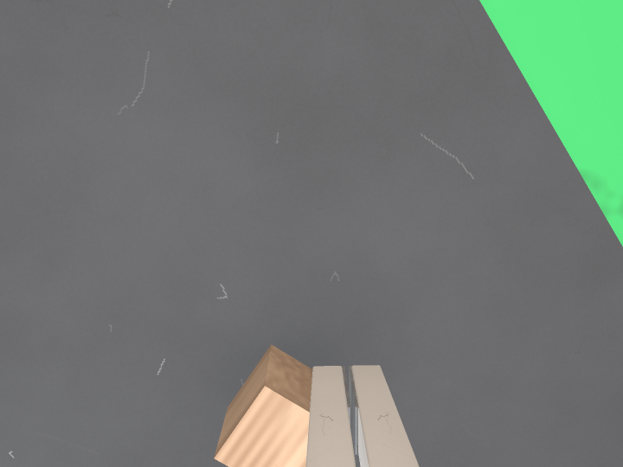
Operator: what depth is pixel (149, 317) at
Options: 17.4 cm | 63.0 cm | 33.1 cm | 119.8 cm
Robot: 17.4 cm
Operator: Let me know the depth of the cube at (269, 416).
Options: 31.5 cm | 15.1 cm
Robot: 15.1 cm
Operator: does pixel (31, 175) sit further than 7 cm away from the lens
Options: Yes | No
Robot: Yes
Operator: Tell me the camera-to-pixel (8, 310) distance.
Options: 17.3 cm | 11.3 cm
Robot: 17.3 cm
